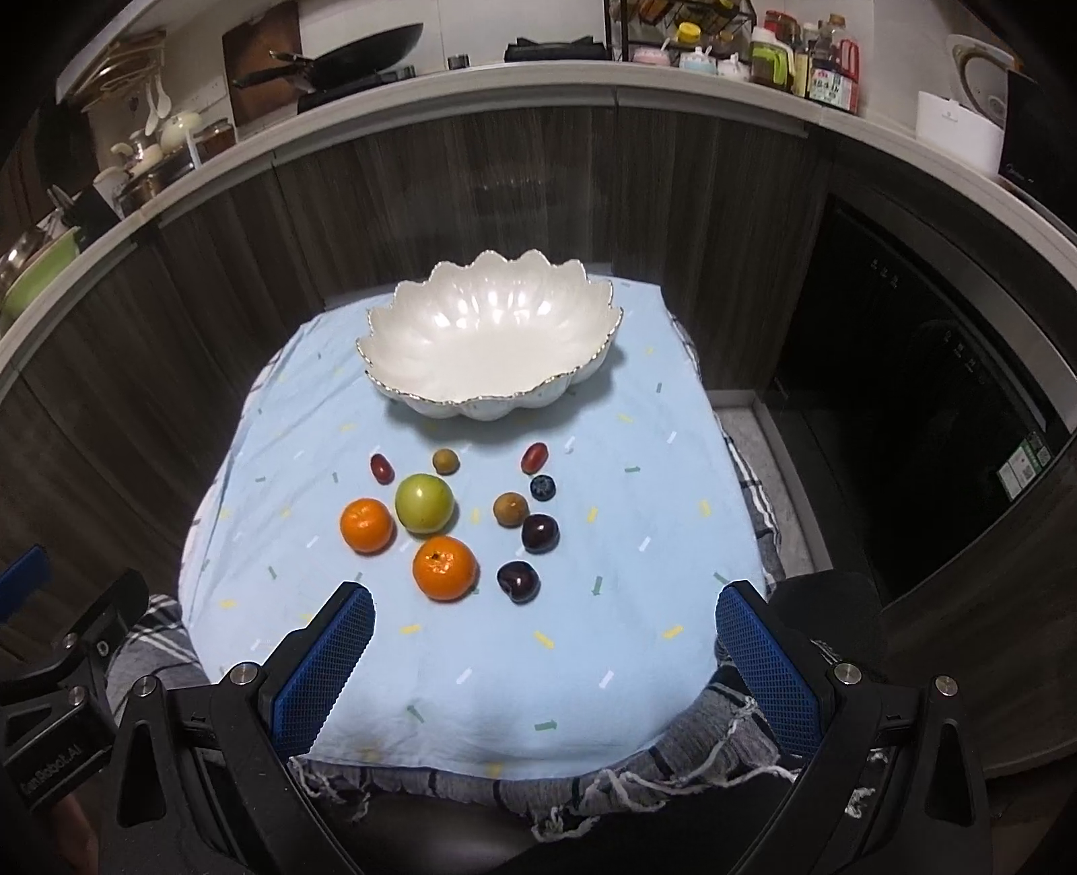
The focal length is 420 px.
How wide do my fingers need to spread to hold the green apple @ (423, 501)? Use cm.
5.0 cm
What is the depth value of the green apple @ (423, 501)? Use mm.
313 mm
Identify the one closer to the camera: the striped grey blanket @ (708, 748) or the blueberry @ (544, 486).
the striped grey blanket
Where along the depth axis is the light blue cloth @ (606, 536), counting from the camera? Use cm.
32.6 cm
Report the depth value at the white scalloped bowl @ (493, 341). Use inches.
19.5 in
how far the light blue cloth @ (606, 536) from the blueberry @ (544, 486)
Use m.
0.068 m
